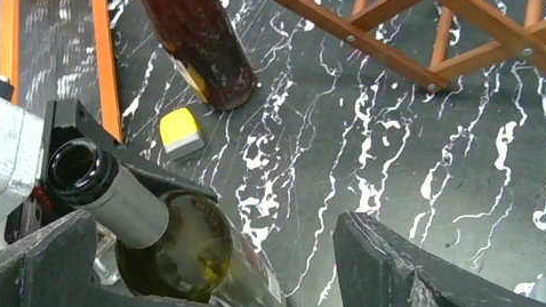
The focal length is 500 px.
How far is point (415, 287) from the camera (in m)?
0.087
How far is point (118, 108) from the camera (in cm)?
62.3
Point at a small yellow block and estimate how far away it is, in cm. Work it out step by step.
Location: (182, 130)
Edge pixels: (173, 110), (188, 156)
Apparent size = √((188 - 173)² + (156 - 110)²) = 48 px
Real size ≈ 5.8 cm
Depth = focal length × real size / apparent size = 500 × 5.8 / 48 = 60.4 cm
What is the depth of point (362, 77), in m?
0.555
